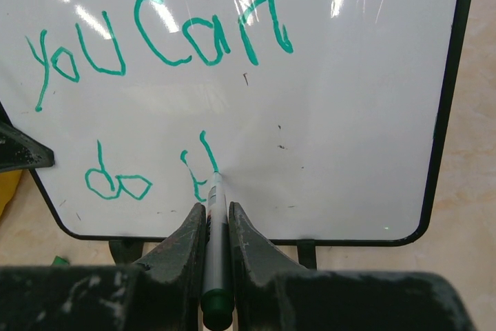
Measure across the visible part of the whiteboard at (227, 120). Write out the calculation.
True size: about 29.4 cm
Edge pixels: (11, 120), (435, 120)
Size in the image = 435 - 11 = 424 px
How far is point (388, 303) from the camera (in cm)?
3.3
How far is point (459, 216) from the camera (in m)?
0.233
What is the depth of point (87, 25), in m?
0.183
